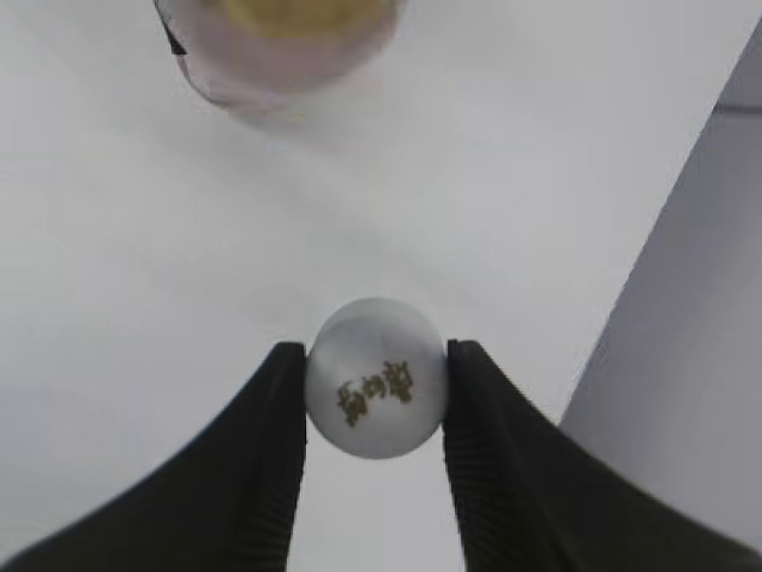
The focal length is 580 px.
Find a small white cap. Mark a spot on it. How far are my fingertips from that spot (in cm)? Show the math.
Where the fingertips would meet: pixel (378, 387), depth ≈ 12.1 cm
Small white cap: pixel (376, 399), depth ≈ 9.7 cm
Ahead = object depth − fingertip depth = 9.7 − 12.1 = -2.4 cm
Right of the fingertips ≈ 0.0 cm
Down from the fingertips ≈ -0.3 cm
Straight-line distance = √(ahead² + right² + down²) = √((-2.4)² + 0.0² + (-0.3)²) = 2.4 cm
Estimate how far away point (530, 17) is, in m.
0.386
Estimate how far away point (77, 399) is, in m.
0.304
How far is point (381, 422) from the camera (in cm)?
9.8
